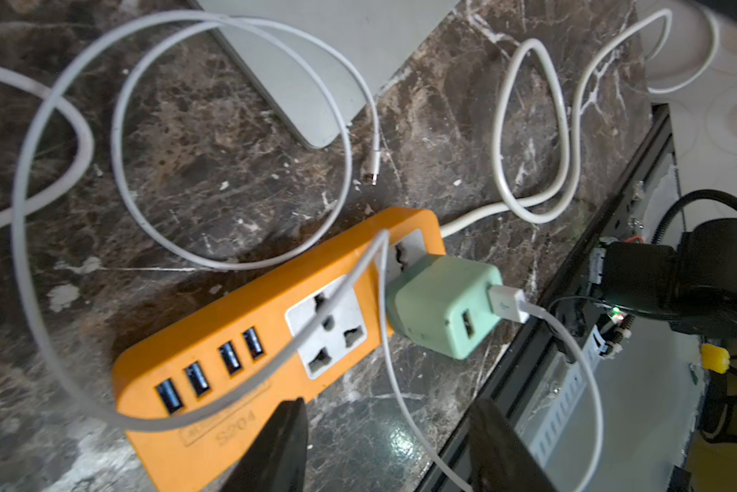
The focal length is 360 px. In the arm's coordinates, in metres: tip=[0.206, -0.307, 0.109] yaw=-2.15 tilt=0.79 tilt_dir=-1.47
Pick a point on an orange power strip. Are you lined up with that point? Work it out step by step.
Orange power strip: at (231, 333)
Spot straight below the gripper: (281, 343)
Gap right in the image ~ -0.019 m
Gap up in the image ~ 0.008 m
Image right, in the arm's axes = (cos(yaw), sin(yaw)) = (cos(-2.15), sin(-2.15)) = (-0.547, -0.837)
Image up, in the arm's axes = (-sin(yaw), cos(yaw)) = (0.837, -0.547)
Move = gap right * image right + gap up * image up = -0.019 * (-0.547, -0.837) + 0.008 * (0.837, -0.547) = (0.017, 0.012) m
Goal = tip + move = (0.206, -0.307) + (0.017, 0.012) = (0.223, -0.295) m
Distance to move = sqrt(0.017**2 + 0.012**2) = 0.021 m
Lined up (within 0.02 m)? 0.021 >= 0.02, so no
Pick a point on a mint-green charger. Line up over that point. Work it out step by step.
Mint-green charger: at (442, 306)
Spot straight below the gripper: (281, 343)
Gap right in the image ~ 0.053 m
Gap up in the image ~ 0.013 m
Image right, in the arm's axes = (cos(yaw), sin(yaw)) = (cos(-2.15), sin(-2.15)) = (-0.547, -0.837)
Image up, in the arm's axes = (-sin(yaw), cos(yaw)) = (0.837, -0.547)
Move = gap right * image right + gap up * image up = 0.053 * (-0.547, -0.837) + 0.013 * (0.837, -0.547) = (-0.018, -0.051) m
Goal = tip + move = (0.206, -0.307) + (-0.018, -0.051) = (0.188, -0.358) m
Distance to move = sqrt((-0.018)**2 + (-0.051)**2) = 0.054 m
Lined up to begin with (within 0.02 m)? 0.054 >= 0.02, so no
